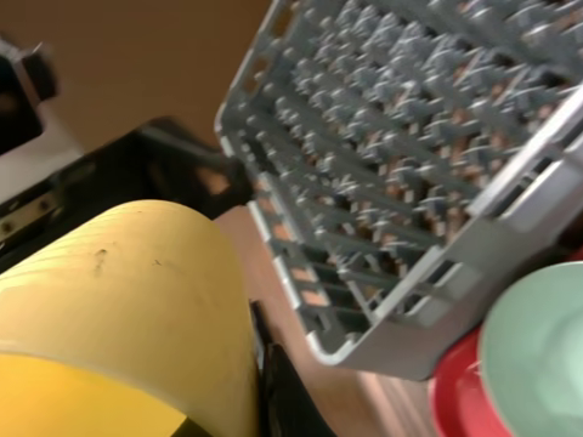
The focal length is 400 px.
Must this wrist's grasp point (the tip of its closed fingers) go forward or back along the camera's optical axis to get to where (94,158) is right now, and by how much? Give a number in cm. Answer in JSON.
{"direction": "forward", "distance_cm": 9.7}

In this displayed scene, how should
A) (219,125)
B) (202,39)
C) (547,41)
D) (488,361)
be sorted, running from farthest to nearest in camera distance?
(202,39), (219,125), (547,41), (488,361)

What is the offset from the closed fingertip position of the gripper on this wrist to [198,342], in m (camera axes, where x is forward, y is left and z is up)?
(-0.028, 0.007, 0.013)

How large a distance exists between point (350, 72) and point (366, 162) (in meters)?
0.140

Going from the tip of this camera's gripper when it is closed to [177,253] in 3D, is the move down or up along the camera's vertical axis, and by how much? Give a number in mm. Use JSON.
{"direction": "up", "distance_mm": 27}

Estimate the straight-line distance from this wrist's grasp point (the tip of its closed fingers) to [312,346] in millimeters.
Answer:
247

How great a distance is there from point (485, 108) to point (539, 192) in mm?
125

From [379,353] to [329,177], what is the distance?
261 millimetres

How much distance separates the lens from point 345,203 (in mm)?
482

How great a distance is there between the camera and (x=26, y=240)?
18.3 centimetres

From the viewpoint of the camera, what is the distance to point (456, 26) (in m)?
0.404

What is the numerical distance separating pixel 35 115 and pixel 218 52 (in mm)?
597

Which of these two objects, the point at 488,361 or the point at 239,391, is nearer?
the point at 239,391

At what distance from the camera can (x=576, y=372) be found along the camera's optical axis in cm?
27.1

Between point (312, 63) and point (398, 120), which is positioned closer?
point (398, 120)

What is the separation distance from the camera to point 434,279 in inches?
11.57

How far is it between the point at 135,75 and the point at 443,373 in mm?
650

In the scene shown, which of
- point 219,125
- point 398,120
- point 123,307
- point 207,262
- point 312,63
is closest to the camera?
point 123,307

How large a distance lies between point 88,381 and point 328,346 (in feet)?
0.839

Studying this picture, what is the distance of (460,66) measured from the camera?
0.402m

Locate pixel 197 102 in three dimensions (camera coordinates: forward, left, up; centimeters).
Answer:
(72.8, 17.8, 21.8)

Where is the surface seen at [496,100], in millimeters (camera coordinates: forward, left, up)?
(356, -176, 103)

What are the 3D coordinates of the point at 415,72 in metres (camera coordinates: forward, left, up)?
(0.439, -0.134, 0.158)

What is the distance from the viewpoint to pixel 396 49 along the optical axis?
47.4 centimetres

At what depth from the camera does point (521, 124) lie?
0.334 meters

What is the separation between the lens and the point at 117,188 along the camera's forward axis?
0.664 feet

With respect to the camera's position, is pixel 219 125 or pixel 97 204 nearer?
pixel 97 204
